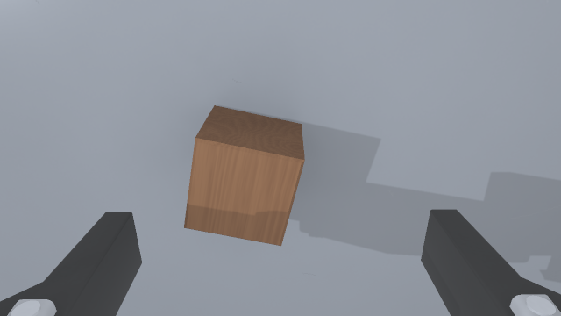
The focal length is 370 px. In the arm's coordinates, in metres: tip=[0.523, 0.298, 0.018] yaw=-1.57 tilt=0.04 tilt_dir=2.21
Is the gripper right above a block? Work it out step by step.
Block: pixel (244, 175)
Spot straight below the gripper: (282, 222)
Error right in the image ≈ -0.011 m
Error up in the image ≈ 0.016 m
Image right, in the arm's axes = (cos(yaw), sin(yaw)) = (cos(-1.57), sin(-1.57)) = (0.001, -1.000)
Image up, in the arm's axes = (-sin(yaw), cos(yaw)) = (1.000, 0.001)
Move = error right × image right + error up × image up = -0.011 × (0.001, -1.000) + 0.016 × (1.000, 0.001) = (0.016, 0.011) m
New position = tip + move = (0.523, 0.298) + (0.016, 0.011) = (0.539, 0.309) m
Distance to move = √(0.016² + 0.011²) = 0.019 m
Lined up (within 0.02 m)? 0.019 < 0.02, so yes
